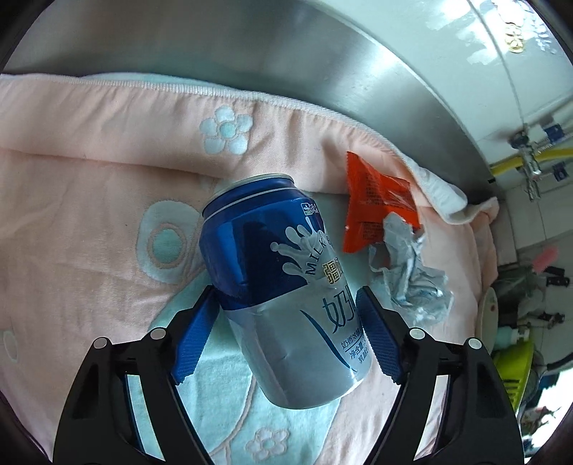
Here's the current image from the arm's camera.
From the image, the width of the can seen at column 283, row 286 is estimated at 6.0 cm.
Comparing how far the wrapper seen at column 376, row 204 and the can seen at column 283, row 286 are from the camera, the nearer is the can.
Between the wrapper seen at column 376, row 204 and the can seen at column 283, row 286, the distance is 11.8 cm.
